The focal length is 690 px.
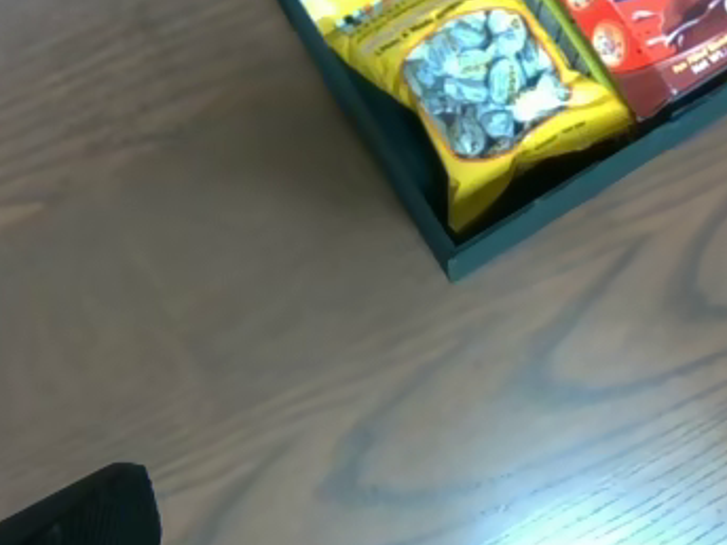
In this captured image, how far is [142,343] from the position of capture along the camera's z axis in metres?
0.39

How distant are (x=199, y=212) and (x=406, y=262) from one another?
11.9 cm

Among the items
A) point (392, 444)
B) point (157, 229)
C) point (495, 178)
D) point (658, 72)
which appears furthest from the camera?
point (157, 229)

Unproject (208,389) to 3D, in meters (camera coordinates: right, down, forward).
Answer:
(-0.081, 0.062, 0.383)

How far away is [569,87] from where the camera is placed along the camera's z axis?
0.34 m

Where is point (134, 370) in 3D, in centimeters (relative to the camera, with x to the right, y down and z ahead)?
(-12.1, 5.3, 39.1)

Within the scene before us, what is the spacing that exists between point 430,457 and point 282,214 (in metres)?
0.15

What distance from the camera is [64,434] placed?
392mm

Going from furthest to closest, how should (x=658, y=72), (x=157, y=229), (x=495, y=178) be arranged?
1. (x=157, y=229)
2. (x=495, y=178)
3. (x=658, y=72)

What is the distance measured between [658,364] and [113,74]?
0.35 m

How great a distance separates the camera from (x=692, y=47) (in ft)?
0.95

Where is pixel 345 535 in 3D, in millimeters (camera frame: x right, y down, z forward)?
(-8, 136, 361)

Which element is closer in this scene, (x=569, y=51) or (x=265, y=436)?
(x=569, y=51)

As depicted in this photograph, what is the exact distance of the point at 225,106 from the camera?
40.4 centimetres

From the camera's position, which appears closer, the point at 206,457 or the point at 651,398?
the point at 651,398

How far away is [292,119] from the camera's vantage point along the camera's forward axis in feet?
1.30

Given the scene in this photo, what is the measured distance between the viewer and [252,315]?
385 millimetres

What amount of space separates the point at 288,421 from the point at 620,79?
24.1 cm

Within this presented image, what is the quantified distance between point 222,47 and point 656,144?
250mm

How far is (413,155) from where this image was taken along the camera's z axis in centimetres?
38.1

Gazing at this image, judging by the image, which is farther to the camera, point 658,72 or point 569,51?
point 569,51

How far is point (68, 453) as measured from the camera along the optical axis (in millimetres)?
390

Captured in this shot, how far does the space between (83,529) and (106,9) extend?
1.323ft
